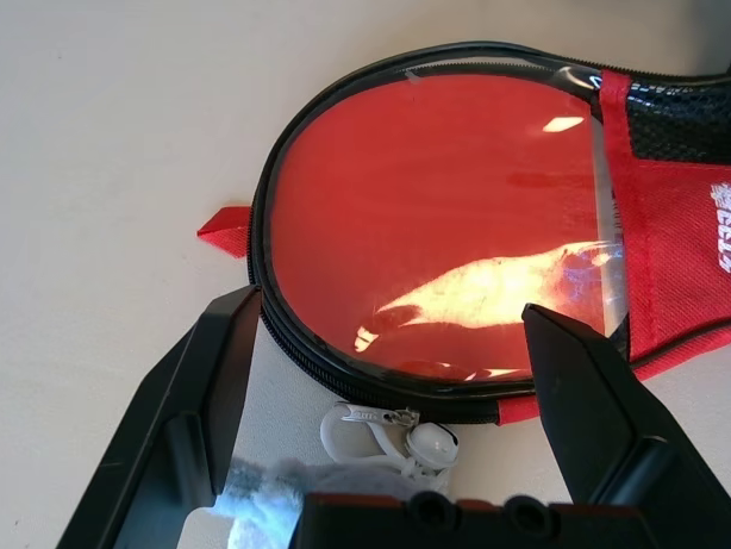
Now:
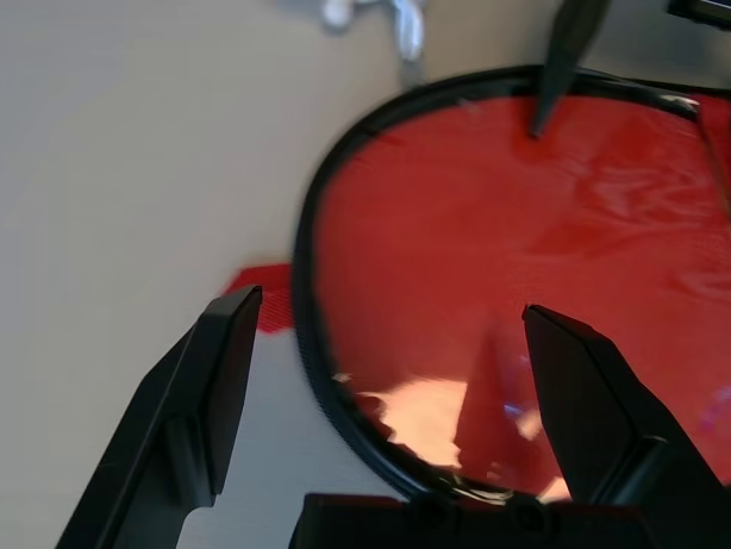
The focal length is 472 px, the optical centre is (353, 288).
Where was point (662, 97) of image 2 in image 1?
[578, 66]
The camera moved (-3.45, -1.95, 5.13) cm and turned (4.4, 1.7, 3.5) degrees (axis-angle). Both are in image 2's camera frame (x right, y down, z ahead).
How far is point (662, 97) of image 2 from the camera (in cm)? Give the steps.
In image 1: (578, 66)
Lens distortion: small
Corrected for the turn = (578, 66) rotated by (-4.4, -1.7, -3.5) degrees = (542, 99)
Shift in x = 542 − 662 = -120 px
Pixels from centre = 542 − 353 = 189 px
Depth = (focal length × move right − pixels from centre × move ahead) ÷ shift = (472 × (-3.45) − 189 × 5.13) ÷ (-120) = (-1628.4 − 969.57) ÷ (-120) = -2597.97 ÷ (-120) = 21.6 cm
